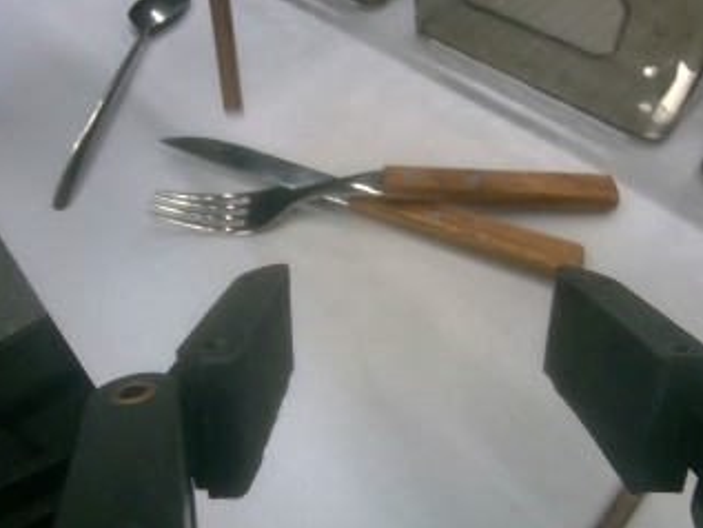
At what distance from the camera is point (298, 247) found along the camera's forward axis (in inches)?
8.37

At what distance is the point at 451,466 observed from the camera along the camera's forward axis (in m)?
0.160

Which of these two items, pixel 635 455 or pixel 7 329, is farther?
pixel 7 329

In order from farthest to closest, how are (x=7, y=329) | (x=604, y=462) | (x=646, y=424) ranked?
(x=7, y=329) > (x=604, y=462) > (x=646, y=424)

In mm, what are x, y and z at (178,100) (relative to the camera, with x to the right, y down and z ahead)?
(-96, -91, 273)

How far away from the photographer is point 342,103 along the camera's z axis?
25.7cm

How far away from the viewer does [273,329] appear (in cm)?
8.9

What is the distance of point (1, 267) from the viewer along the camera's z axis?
1077 millimetres

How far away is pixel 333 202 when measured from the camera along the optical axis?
0.222 m

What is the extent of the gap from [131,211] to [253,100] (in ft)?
0.288

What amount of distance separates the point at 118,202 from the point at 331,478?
166 millimetres

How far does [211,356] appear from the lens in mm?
69

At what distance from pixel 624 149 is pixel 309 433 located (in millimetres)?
188

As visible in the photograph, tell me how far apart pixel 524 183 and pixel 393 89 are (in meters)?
0.098

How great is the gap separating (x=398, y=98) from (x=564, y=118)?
0.085m

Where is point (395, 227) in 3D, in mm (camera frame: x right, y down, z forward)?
(20, -16, 212)

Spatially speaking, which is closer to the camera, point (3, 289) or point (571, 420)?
point (571, 420)

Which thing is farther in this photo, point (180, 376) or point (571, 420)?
point (571, 420)

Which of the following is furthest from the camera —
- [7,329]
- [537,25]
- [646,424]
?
[7,329]

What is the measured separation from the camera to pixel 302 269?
0.678ft

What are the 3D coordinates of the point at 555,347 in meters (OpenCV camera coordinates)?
(0.043, 0.018, 0.099)

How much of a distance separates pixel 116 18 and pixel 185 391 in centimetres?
33.6

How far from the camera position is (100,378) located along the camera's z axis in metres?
0.192
